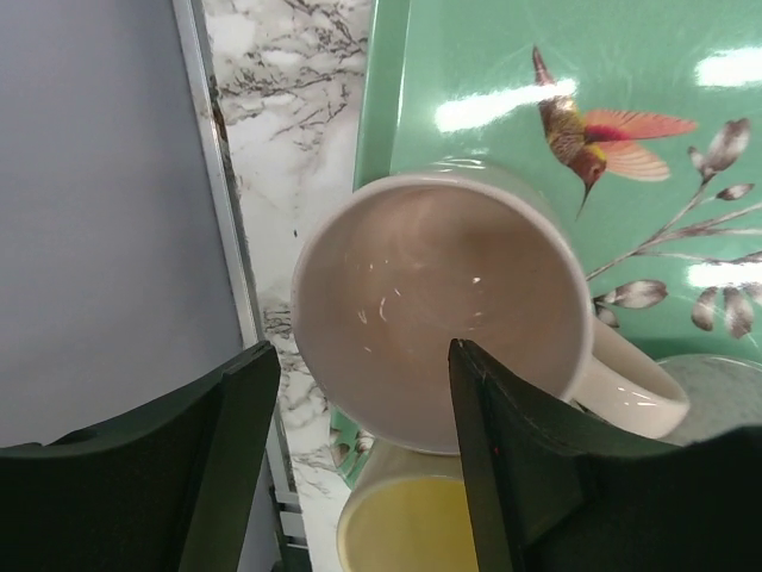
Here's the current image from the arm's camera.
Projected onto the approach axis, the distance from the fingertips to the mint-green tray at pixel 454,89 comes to 108 millimeters.
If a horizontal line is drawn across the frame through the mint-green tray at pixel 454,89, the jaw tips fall below it.
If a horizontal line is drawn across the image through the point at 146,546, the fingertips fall above it.
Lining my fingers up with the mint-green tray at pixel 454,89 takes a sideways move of 37 millimeters to the right.
